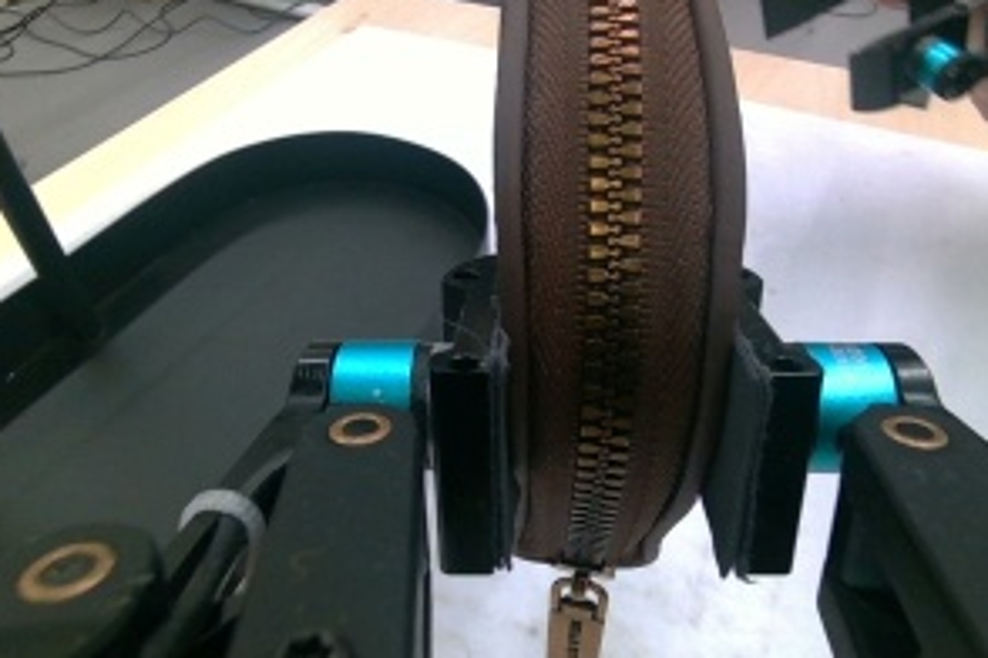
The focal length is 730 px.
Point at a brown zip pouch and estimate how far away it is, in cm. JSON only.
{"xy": [616, 102], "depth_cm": 8.0}
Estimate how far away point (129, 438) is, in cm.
26.7
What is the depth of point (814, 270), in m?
0.337
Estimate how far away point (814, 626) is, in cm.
21.8
